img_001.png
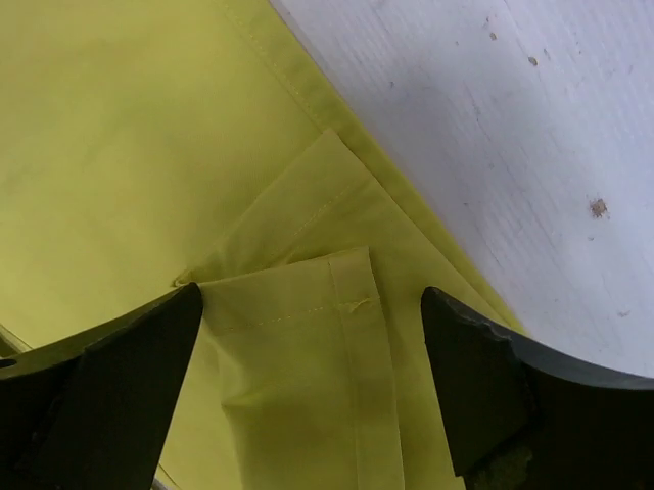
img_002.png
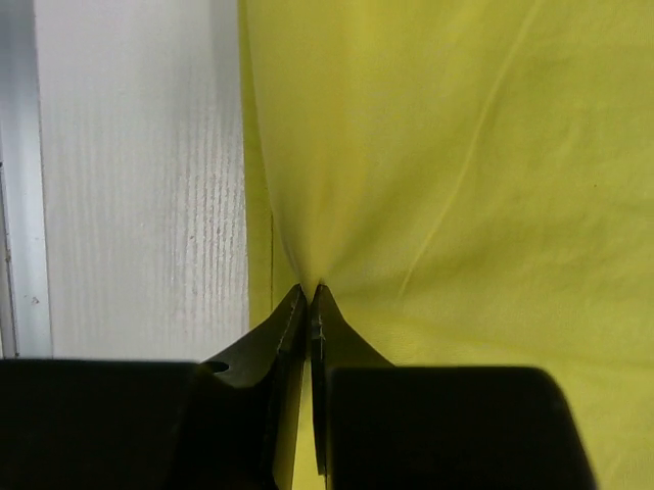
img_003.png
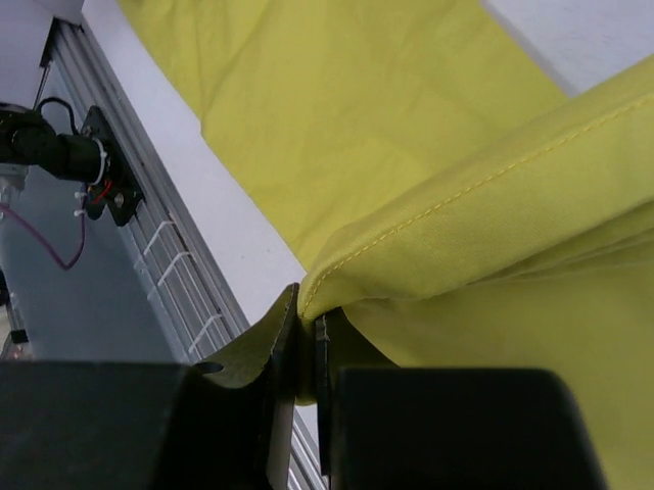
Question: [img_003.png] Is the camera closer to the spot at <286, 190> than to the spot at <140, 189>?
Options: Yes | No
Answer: Yes

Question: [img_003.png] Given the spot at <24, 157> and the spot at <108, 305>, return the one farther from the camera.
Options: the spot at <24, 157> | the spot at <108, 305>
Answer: the spot at <108, 305>

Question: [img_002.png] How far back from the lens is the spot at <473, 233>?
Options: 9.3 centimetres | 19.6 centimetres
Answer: 19.6 centimetres

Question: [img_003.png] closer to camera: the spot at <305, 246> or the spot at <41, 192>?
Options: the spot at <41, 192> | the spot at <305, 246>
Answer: the spot at <305, 246>

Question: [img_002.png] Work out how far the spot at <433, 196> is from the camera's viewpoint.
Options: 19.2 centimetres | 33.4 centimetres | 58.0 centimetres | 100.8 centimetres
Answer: 19.2 centimetres

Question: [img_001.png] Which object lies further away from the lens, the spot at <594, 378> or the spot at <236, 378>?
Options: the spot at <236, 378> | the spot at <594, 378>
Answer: the spot at <236, 378>

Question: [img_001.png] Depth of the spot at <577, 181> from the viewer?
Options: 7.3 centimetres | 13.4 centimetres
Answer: 13.4 centimetres

